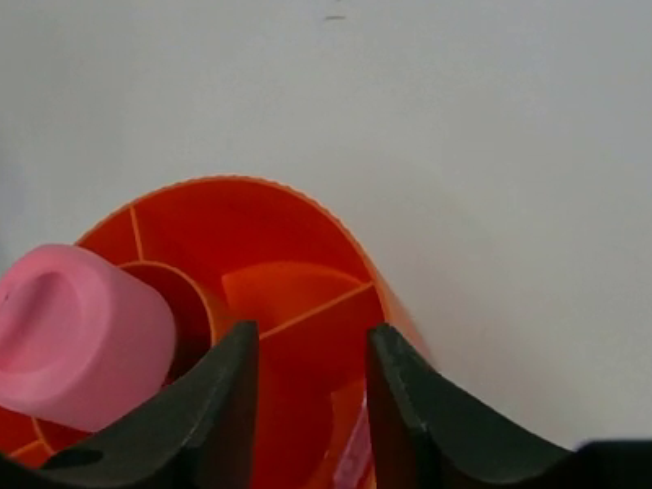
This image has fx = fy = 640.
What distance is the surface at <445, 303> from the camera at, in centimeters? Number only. 27.9
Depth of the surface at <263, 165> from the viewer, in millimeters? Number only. 349
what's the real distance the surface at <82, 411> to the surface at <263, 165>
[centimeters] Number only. 21.5
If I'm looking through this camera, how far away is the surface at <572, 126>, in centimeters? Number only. 29.6
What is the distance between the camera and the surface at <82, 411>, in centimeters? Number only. 15.3
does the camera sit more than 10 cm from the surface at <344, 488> Yes.
